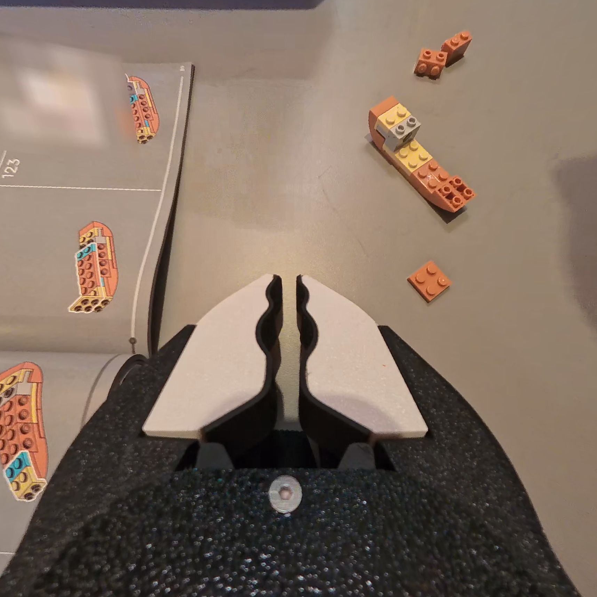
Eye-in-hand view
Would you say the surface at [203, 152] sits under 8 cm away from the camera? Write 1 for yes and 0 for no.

0

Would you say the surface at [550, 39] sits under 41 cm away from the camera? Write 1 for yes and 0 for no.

1

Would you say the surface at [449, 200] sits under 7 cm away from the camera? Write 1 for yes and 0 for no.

0

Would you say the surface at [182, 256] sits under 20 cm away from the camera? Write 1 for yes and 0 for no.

1

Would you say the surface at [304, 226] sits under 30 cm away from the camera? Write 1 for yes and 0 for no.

1

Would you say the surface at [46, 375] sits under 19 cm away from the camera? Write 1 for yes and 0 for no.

1

